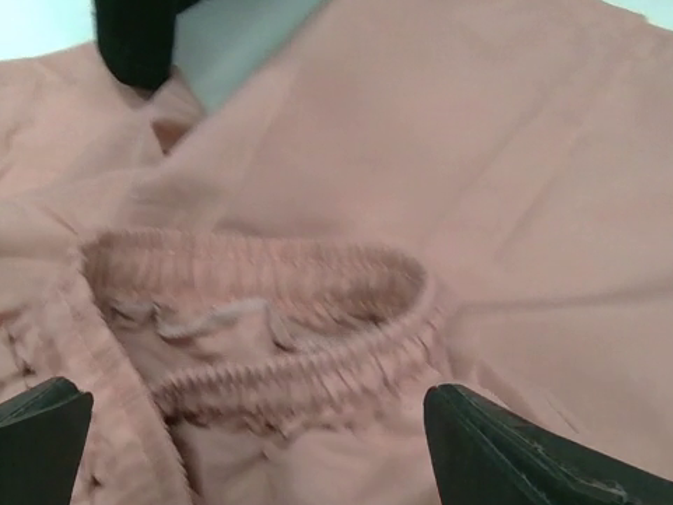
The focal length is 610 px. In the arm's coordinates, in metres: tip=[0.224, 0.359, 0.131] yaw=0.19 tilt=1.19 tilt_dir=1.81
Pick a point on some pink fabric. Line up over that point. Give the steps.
Pink fabric: pixel (603, 167)
Spot straight below the gripper: (282, 434)
Error right in the image ≈ 0.151 m
Error up in the image ≈ 0.131 m
Image right, in the arm's axes = (cos(yaw), sin(yaw)) = (cos(0.19), sin(0.19)) = (0.982, 0.189)
Image up, in the arm's axes = (-sin(yaw), cos(yaw)) = (-0.189, 0.982)
Move = error right × image right + error up × image up = 0.151 × (0.982, 0.189) + 0.131 × (-0.189, 0.982) = (0.124, 0.157) m
New position = tip + move = (0.224, 0.359) + (0.124, 0.157) = (0.348, 0.516) m
Distance to move = √(0.124² + 0.157²) = 0.200 m
Already lined up (within 0.02 m)? 0.200 ≥ 0.02, so no
